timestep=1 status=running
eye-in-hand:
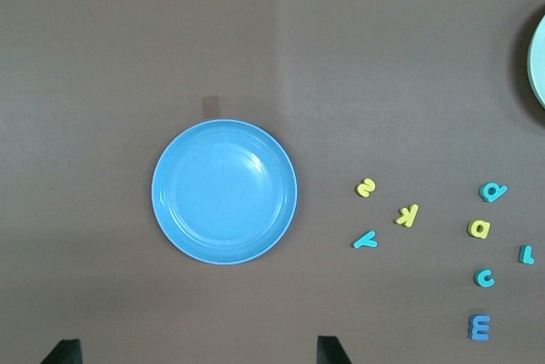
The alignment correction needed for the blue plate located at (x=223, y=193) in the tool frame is 0.6 centimeters right and 3.0 centimeters up.
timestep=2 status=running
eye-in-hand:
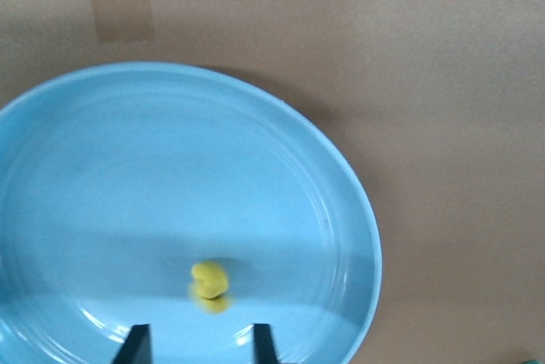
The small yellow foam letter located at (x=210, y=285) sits 3.7 centimeters from the gripper's fingertips.
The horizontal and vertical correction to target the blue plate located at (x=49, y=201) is 7.2 centimeters left and 5.7 centimeters up.
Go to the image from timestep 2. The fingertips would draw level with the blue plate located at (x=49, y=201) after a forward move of 2.4 centimeters.
